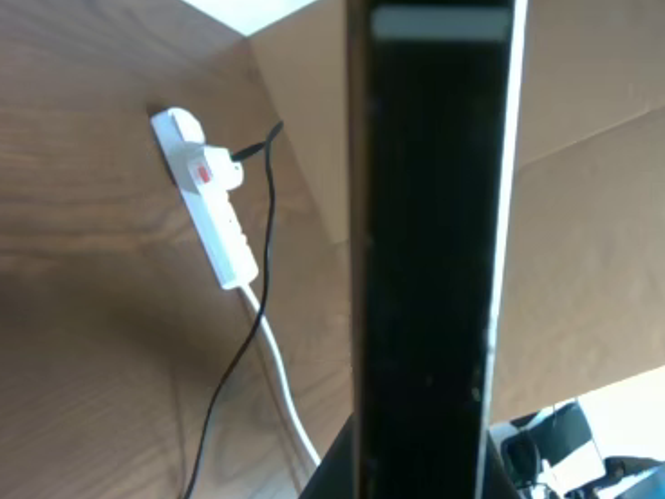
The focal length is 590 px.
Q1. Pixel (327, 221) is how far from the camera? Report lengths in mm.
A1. Approximately 1083 mm.

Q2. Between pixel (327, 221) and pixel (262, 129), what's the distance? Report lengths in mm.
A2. Around 206 mm, point to point.

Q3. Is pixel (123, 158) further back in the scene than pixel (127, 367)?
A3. yes

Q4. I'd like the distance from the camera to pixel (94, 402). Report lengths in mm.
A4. The camera is 443 mm from pixel (94, 402).

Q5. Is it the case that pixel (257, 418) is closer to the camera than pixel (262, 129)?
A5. yes

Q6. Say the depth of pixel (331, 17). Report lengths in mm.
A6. 1044 mm from the camera.

